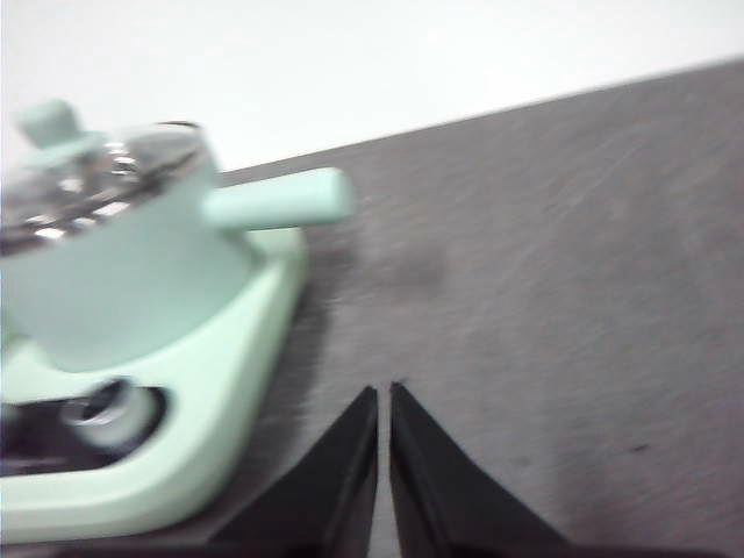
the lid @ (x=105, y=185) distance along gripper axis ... 17.8 cm
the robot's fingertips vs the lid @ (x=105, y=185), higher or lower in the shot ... lower
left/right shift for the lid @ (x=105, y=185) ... 14.9 cm left
